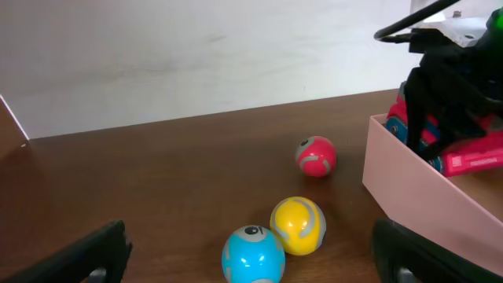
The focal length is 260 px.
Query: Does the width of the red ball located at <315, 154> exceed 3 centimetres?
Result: Yes
